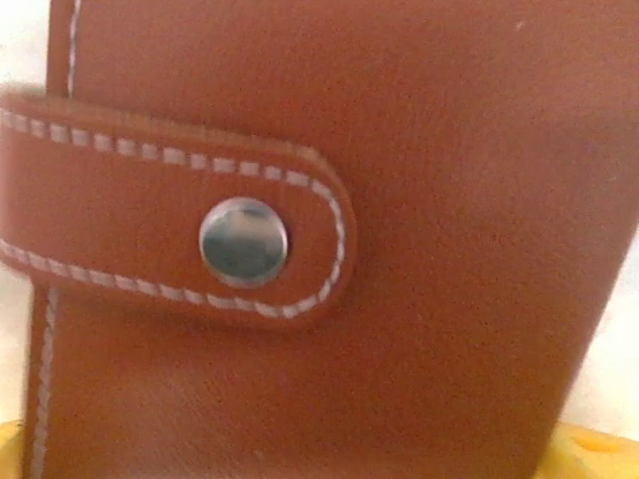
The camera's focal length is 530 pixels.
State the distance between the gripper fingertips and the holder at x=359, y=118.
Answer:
6.0 cm
